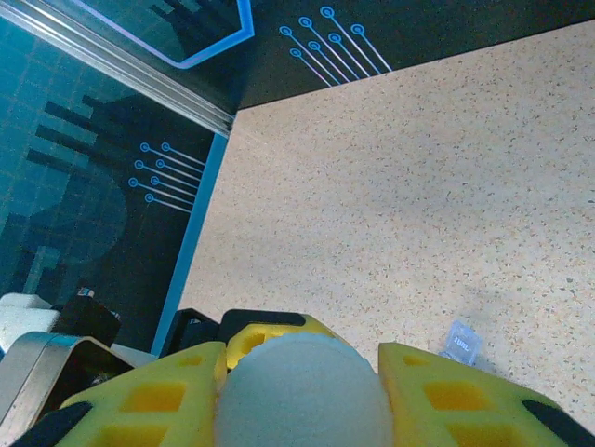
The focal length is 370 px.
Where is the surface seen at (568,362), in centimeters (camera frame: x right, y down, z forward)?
(21.5, 10.8, 28.7)

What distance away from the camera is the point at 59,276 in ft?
2.05

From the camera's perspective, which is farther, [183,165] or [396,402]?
[183,165]

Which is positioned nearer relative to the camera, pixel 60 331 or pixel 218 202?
pixel 60 331

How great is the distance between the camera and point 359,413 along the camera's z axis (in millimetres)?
73

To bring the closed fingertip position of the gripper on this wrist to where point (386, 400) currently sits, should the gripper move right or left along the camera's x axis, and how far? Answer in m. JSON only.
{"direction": "right", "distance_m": 0.017}

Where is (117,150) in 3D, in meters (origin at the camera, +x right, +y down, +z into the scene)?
(-0.339, -0.144, 0.677)

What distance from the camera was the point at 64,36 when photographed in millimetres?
591

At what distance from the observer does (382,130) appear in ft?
1.59

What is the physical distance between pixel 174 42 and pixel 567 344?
0.64 m

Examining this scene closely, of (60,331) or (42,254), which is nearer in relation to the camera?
(60,331)

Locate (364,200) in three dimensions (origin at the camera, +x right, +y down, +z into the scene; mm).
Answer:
(85, -34, 471)

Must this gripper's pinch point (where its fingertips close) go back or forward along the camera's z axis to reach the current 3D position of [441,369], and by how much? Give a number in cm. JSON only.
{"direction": "back", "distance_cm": 1.8}

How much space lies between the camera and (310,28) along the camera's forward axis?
46.7 cm

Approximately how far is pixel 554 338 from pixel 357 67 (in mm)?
408

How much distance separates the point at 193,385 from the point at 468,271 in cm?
34.7

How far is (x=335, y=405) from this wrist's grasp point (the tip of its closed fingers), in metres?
0.02

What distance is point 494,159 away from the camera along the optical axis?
14.69 inches

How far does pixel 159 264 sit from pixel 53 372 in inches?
26.79

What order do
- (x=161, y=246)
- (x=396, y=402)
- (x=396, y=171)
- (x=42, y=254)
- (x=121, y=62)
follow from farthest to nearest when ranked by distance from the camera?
(x=161, y=246)
(x=121, y=62)
(x=42, y=254)
(x=396, y=171)
(x=396, y=402)

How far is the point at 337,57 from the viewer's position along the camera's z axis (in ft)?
1.66

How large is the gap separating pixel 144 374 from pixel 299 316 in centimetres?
9.0

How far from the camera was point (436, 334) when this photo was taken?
0.36m

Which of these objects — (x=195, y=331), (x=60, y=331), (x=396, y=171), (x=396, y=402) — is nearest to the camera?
(x=396, y=402)

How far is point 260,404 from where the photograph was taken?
0.07 m

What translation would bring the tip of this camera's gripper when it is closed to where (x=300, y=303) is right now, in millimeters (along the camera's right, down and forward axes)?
(1, 69, 403)

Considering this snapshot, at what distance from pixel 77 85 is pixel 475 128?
2.084ft
